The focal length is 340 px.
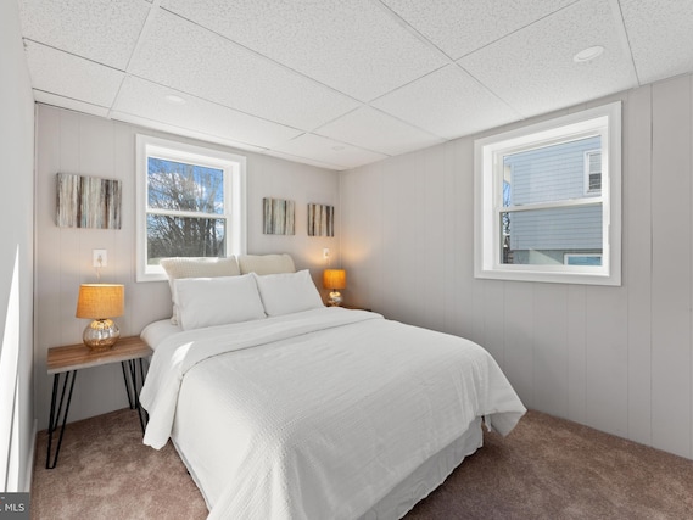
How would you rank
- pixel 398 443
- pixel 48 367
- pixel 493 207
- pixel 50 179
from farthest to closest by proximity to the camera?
pixel 493 207 > pixel 50 179 > pixel 48 367 > pixel 398 443

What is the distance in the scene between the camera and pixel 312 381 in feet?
5.17

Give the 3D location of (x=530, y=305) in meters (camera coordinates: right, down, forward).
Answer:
(1.48, 0.36, 2.78)

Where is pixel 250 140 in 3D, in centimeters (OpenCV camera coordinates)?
(-91, -112, 313)

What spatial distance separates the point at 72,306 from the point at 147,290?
518mm

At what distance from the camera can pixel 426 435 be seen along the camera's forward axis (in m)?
1.62

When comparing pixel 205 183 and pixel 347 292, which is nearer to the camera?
pixel 205 183

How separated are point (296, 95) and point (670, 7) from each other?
192 cm

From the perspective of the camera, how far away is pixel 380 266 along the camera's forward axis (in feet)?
12.8

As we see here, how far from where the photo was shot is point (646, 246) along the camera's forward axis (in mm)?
2269

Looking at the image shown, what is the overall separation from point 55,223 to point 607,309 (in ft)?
13.1

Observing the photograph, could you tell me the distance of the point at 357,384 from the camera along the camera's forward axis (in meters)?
1.57

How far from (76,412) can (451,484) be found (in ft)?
8.77

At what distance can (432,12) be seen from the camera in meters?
1.54

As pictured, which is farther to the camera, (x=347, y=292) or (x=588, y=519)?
(x=347, y=292)

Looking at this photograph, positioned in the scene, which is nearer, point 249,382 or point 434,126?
point 249,382

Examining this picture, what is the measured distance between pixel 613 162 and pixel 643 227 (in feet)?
1.56

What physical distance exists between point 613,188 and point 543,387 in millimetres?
1567

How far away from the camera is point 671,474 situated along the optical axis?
78.6 inches

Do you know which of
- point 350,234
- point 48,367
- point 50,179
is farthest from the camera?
point 350,234

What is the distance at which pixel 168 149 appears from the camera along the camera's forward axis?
2965 millimetres

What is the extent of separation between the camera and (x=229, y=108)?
2.45 metres

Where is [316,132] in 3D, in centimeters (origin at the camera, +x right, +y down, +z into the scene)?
(-27, -113, 295)
